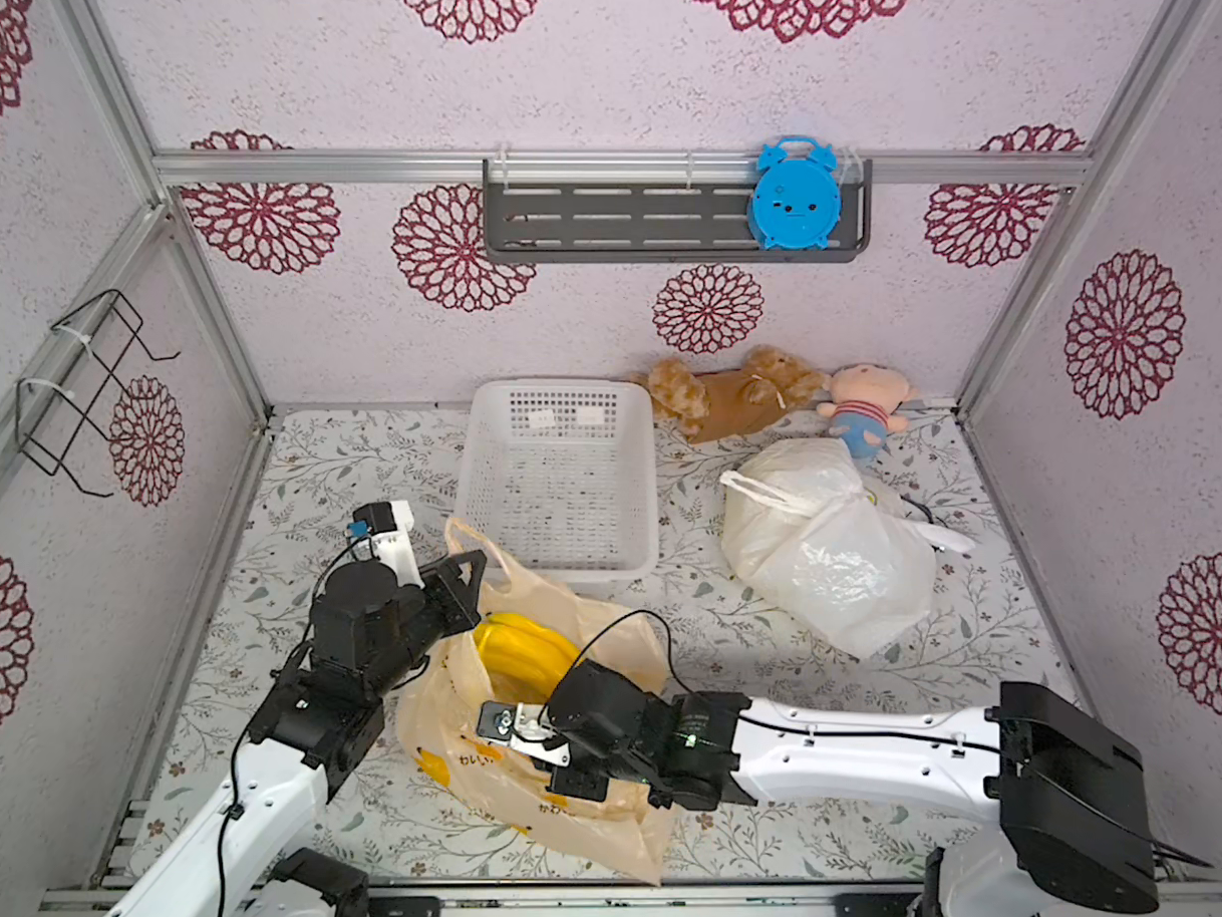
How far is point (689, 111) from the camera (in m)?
0.916
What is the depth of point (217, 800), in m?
0.508
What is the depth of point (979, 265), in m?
1.087
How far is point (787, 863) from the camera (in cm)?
80.7
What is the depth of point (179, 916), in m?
0.444
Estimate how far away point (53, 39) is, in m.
0.795
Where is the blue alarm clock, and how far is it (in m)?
(796, 191), 0.919 m
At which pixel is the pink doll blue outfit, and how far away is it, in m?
(866, 401), 1.156 m
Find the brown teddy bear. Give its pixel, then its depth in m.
(703, 406), 1.106 m
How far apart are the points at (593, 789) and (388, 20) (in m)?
0.845
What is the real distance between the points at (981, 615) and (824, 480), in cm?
29.5
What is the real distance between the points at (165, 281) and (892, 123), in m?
0.989
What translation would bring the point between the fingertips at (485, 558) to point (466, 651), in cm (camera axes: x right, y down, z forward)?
-1.6, 9.3, -2.5
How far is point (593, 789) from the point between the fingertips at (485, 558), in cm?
25.2
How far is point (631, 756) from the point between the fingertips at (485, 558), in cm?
28.1
